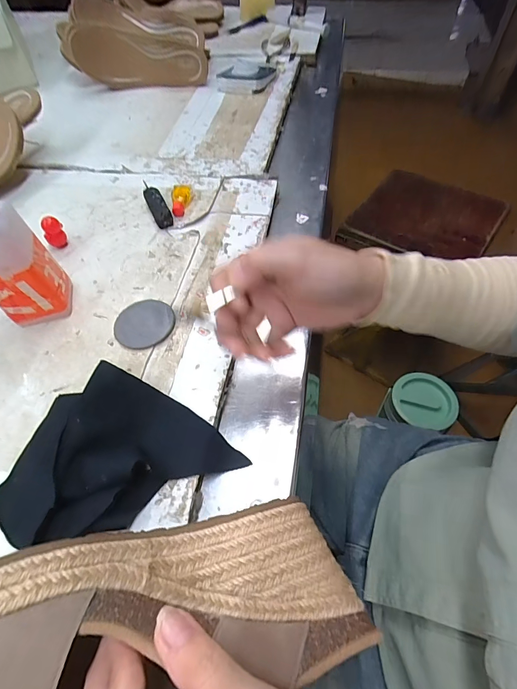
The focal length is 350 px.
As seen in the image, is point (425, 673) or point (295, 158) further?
point (295, 158)

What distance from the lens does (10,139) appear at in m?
0.468

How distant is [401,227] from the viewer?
790 millimetres

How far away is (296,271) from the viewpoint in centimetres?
22.0

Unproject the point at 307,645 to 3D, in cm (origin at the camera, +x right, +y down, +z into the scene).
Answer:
(2.4, 14.9, 17.5)

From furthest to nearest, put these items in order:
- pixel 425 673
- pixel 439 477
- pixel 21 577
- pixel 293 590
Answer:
1. pixel 439 477
2. pixel 425 673
3. pixel 293 590
4. pixel 21 577

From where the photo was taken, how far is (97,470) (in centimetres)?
24.7

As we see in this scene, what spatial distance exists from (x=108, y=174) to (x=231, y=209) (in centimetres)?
20.3

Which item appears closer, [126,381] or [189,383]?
[126,381]

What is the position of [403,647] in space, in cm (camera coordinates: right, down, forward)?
(11.9, 24.9, 29.0)

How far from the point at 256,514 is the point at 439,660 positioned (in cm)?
19.1

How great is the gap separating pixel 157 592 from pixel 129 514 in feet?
0.262

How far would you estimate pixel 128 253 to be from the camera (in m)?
0.408

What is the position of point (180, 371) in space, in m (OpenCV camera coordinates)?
(-0.070, 0.025, 0.317)

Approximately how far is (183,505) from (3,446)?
15.9cm

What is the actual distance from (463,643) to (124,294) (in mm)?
411

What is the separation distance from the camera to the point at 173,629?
0.156m

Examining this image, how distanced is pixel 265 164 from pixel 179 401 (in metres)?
0.371

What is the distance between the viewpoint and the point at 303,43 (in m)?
0.752

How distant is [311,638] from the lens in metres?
0.178

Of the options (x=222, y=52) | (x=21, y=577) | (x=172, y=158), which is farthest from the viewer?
(x=222, y=52)

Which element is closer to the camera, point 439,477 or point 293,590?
point 293,590

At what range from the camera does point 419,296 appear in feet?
0.859
